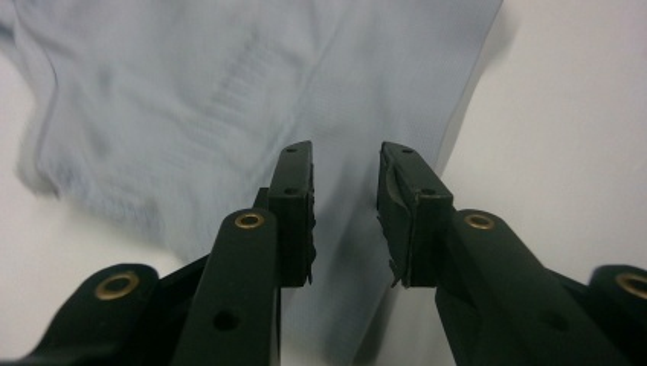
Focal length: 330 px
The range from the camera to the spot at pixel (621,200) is 10.8 centimetres.
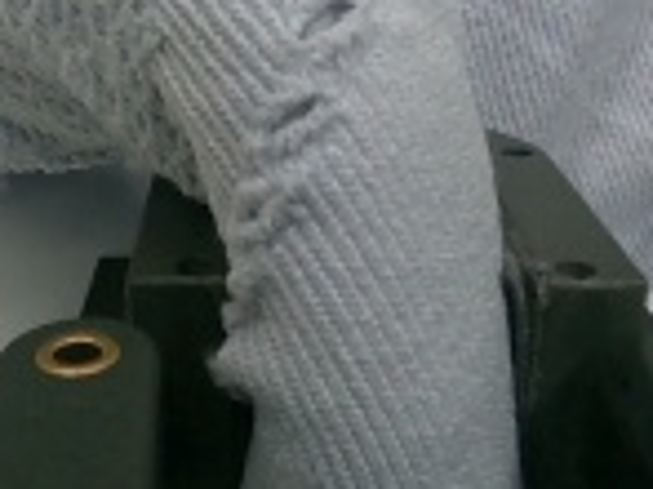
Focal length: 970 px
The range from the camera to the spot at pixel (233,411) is 8.6 centimetres.
